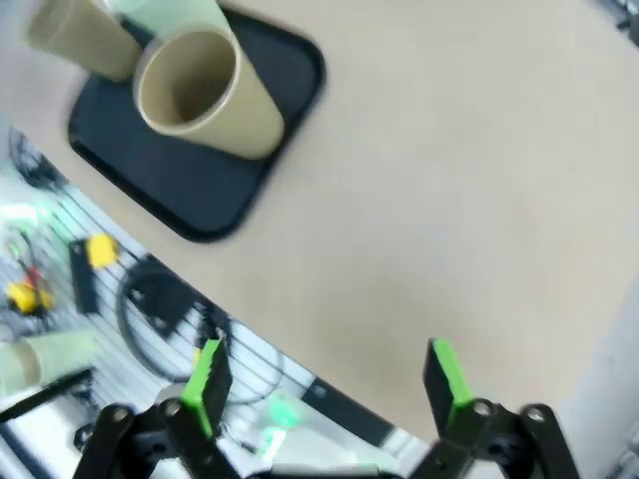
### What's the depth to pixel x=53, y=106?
Approximately 16.8 inches.

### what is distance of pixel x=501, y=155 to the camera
It's 13.4 inches away.

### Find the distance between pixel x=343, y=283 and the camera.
Close to 14.8 inches.

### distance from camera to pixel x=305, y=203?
The depth is 14.8 inches.

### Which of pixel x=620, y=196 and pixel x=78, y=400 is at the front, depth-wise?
That's pixel x=620, y=196.

